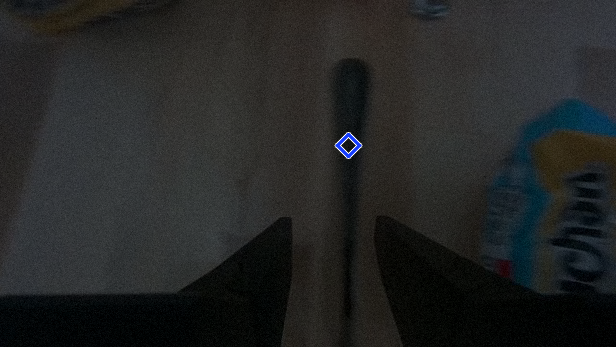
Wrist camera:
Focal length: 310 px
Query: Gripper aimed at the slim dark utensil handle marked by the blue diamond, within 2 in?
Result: yes
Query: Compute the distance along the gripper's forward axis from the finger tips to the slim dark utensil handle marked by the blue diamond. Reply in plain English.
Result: Roughly 2 in ahead of the tips.
